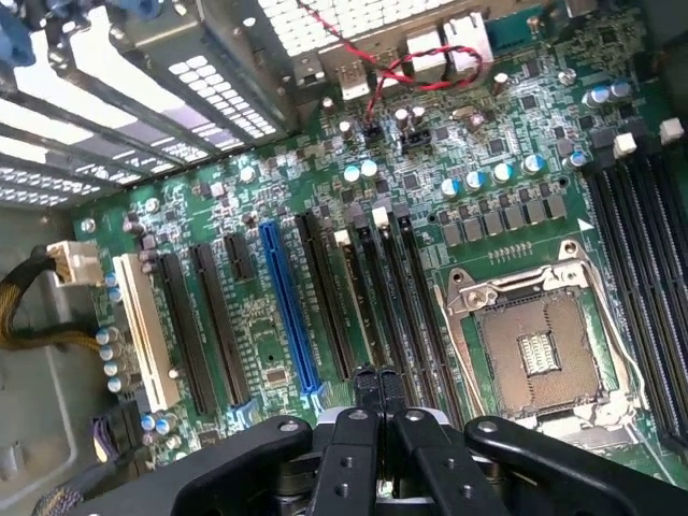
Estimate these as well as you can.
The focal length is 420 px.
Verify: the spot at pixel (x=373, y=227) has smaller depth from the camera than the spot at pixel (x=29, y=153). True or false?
false
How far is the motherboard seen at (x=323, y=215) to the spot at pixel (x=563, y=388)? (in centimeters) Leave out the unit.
14.9
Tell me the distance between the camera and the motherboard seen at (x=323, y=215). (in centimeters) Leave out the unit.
22.6
